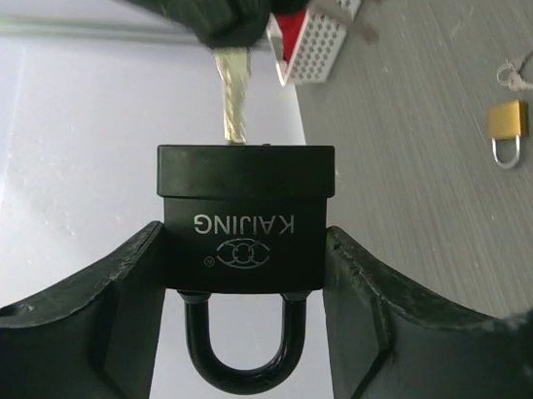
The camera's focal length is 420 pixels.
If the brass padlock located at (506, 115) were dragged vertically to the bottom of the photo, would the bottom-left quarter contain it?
No.
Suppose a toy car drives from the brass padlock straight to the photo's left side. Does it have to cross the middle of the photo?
Yes.
